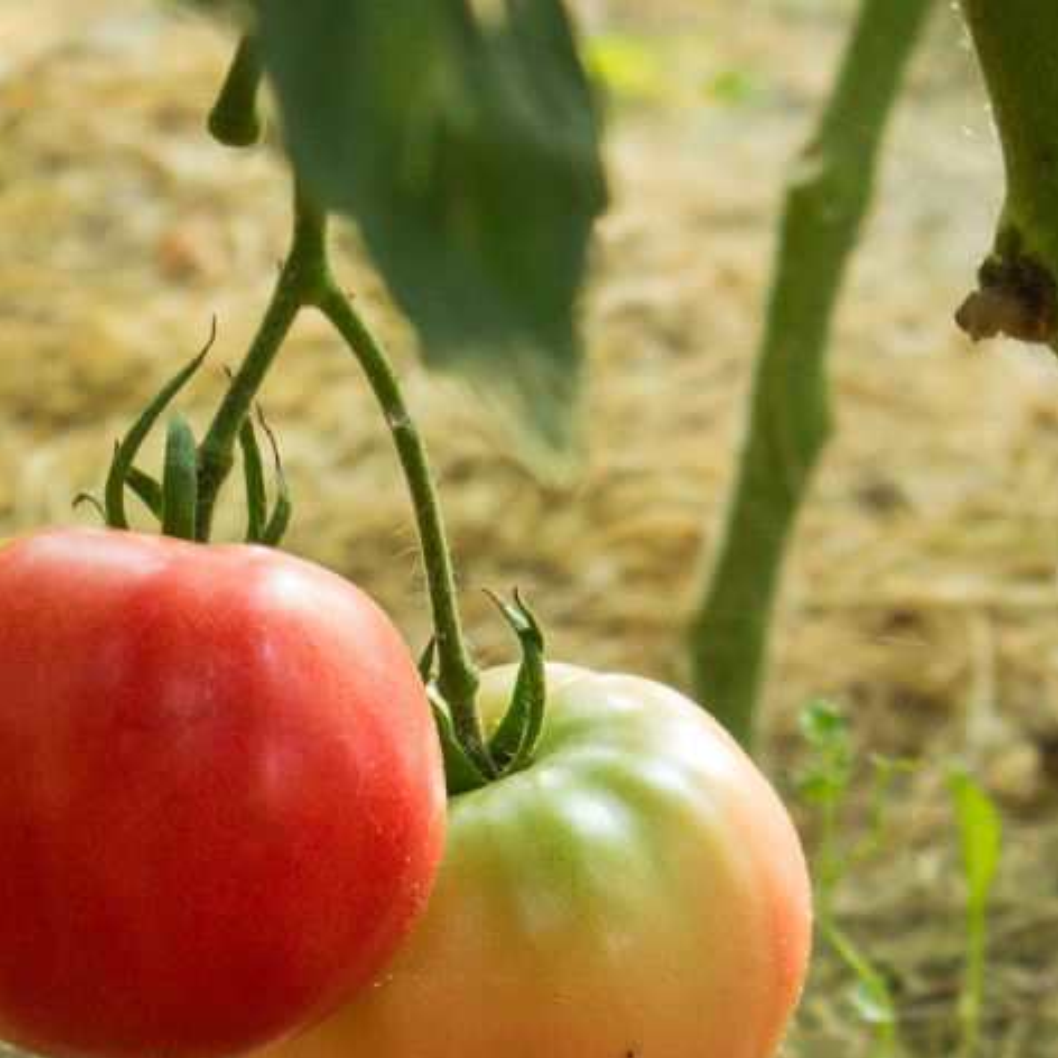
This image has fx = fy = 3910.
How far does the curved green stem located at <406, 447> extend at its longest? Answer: About 9.0 centimeters.
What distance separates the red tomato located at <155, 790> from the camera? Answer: About 44.4 centimeters.
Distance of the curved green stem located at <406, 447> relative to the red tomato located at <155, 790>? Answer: About 5.6 centimeters.
